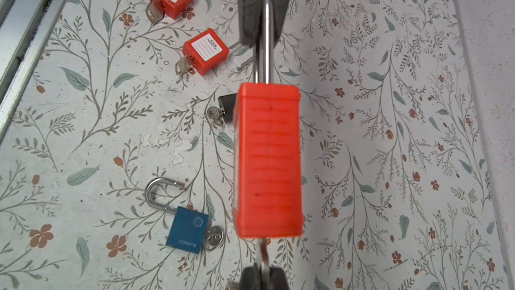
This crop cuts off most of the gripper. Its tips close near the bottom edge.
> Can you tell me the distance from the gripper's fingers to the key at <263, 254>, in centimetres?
1.3
